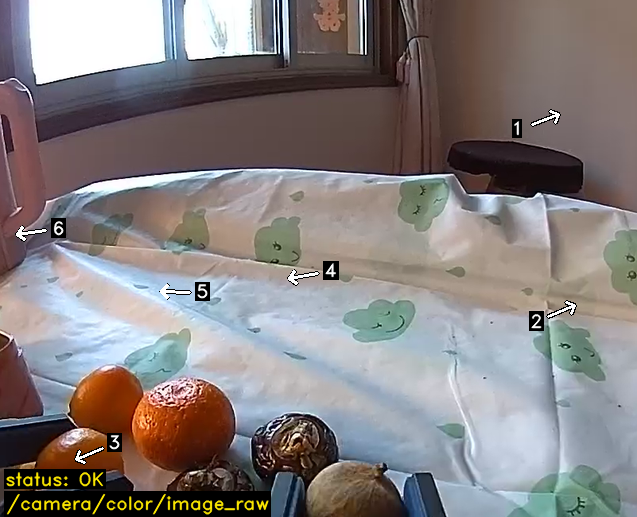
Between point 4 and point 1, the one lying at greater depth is point 1.
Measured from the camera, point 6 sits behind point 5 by 11.8 centimeters.
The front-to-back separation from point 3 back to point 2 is 16.4 centimeters.
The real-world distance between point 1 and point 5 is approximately 231.0 centimeters.
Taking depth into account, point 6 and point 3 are 43.3 centimeters apart.
